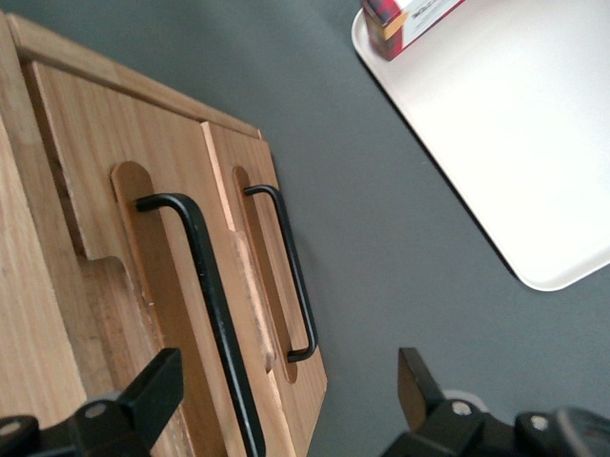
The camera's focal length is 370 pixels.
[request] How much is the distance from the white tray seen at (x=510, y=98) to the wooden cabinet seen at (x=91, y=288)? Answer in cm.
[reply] About 42.5 centimeters.
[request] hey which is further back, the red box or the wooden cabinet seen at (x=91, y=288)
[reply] The red box.
